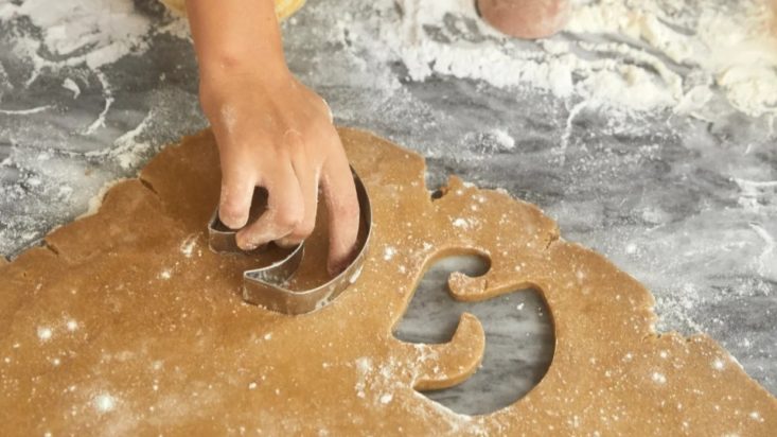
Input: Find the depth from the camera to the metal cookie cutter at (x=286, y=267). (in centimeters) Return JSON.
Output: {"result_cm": 68.1}
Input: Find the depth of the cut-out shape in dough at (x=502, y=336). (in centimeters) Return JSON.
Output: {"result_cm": 70.1}
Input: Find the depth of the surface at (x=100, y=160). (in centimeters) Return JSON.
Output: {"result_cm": 74.4}
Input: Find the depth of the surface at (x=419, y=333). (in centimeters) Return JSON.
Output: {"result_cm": 69.7}
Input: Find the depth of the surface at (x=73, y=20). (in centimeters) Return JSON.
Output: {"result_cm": 80.0}
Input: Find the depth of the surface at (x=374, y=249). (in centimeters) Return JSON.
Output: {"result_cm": 70.3}
